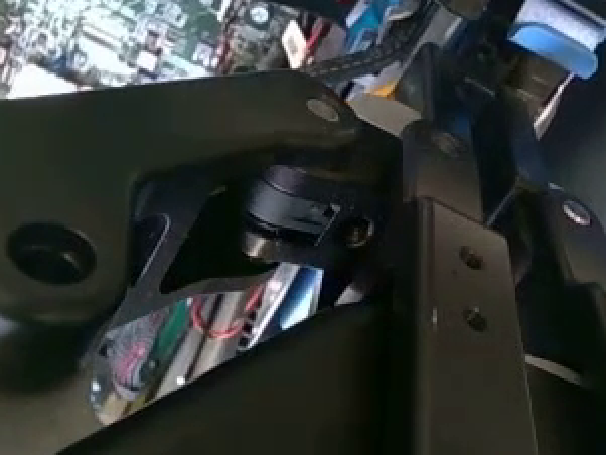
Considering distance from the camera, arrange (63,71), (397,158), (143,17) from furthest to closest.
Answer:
(63,71) > (143,17) > (397,158)

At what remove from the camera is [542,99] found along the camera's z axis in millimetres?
146

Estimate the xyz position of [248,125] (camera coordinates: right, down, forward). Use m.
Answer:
(-0.007, -0.013, 0.099)

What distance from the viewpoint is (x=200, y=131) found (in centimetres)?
9.4

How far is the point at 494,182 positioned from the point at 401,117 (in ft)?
0.063

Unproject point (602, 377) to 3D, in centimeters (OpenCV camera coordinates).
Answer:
(3.3, 1.7, 8.6)

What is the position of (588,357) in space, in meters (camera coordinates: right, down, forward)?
(0.033, 0.015, 0.091)

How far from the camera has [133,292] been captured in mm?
95

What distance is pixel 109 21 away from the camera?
30.3 cm

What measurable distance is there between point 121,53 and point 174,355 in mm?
117

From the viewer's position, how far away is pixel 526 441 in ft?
0.233

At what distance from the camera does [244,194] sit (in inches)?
4.15

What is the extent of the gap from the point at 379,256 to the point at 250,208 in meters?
0.018

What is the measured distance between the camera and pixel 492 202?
126 mm

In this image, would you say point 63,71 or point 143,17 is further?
point 63,71

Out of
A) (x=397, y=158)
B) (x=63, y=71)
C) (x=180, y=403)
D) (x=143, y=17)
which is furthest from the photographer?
(x=63, y=71)

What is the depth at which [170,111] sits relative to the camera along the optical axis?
95 mm

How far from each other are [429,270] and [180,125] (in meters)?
0.033

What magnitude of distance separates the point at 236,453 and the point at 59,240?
0.081 ft

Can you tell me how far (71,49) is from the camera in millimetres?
313

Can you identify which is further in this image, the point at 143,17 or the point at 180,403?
the point at 143,17

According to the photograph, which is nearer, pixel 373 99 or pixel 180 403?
pixel 180 403

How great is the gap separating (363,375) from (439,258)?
0.052 feet
